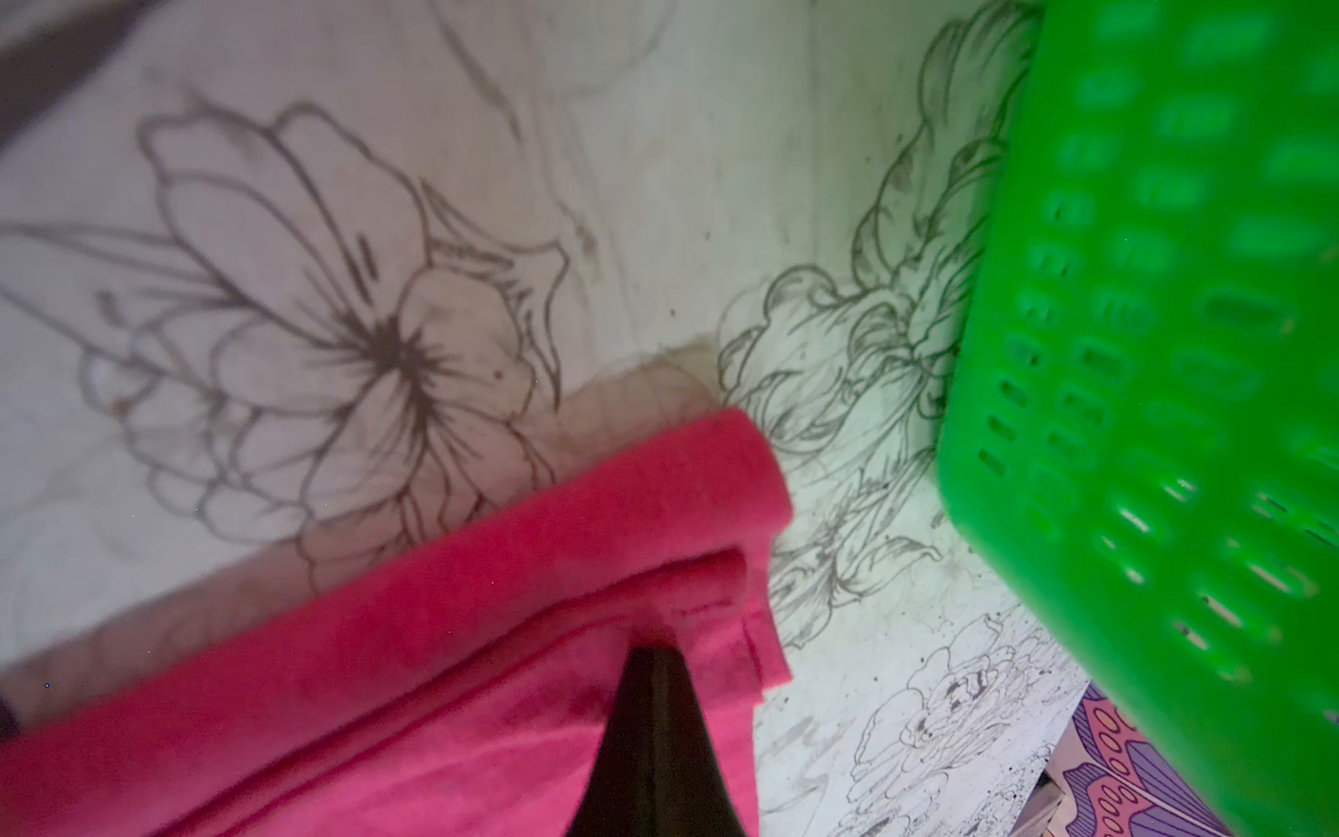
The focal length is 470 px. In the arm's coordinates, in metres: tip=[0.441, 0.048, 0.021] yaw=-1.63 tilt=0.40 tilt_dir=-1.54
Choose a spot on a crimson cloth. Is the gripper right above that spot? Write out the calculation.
Crimson cloth: pixel (406, 710)
Spot straight below the gripper: (643, 636)
Offset right in the image ≈ -0.043 m
Offset up in the image ≈ 0.017 m, after correcting for the viewing angle (in raw pixels, the point is below the landing spot)
Image right, in the arm's axes = (cos(yaw), sin(yaw)) = (cos(-1.63), sin(-1.63)) = (-0.059, -0.998)
Image up, in the arm's axes = (-sin(yaw), cos(yaw)) = (0.998, -0.059)
Move = offset right × image right + offset up × image up = -0.043 × (-0.059, -0.998) + 0.017 × (0.998, -0.059) = (0.020, 0.042) m
Target = tip + move = (0.441, 0.048) + (0.020, 0.042) = (0.461, 0.090) m
Distance to move = √(0.020² + 0.042²) = 0.047 m
Lined up (within 0.02 m)? 0.047 ≥ 0.02, so no
